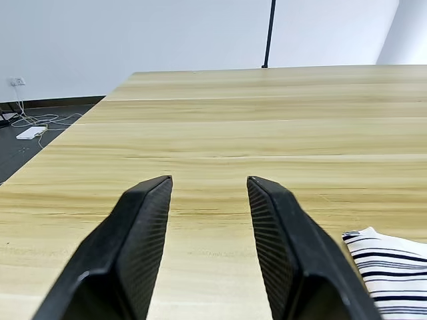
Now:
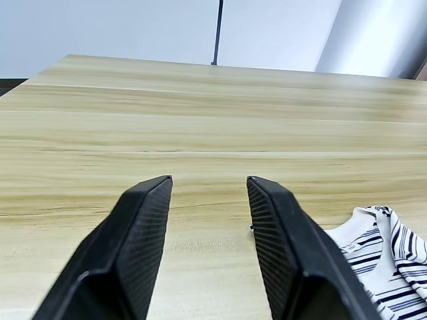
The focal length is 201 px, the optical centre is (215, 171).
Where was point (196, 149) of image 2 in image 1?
[263, 154]
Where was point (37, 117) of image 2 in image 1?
[119, 128]
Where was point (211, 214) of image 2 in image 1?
hidden
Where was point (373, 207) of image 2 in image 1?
out of view
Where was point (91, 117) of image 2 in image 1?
[163, 126]
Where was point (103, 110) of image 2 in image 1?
[172, 120]
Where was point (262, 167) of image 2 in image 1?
[339, 171]
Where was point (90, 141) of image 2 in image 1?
[165, 148]
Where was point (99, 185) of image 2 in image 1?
[178, 188]
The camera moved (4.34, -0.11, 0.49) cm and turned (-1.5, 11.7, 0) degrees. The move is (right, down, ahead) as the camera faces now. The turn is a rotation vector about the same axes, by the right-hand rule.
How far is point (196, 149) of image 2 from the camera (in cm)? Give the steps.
In image 1: (263, 154)
Lens distortion: small
Corrected for the turn = (263, 154) rotated by (1.5, -11.7, 0) degrees = (221, 149)
Parallax in x = 221 - 196 = 25 px
Pixels from centre = 221 - 215 = 6 px
Depth = (focal length · move right - pixels from centre · move ahead) / parallax = (201 · 4.34 - 6 · 0.49) / 25 = (872.34 - 2.94) / 25 = 869.4 / 25 = 34.8 cm
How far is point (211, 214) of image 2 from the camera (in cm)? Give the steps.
In image 1: hidden, so can't triangulate
Depth by eye ≈ 24.9 cm
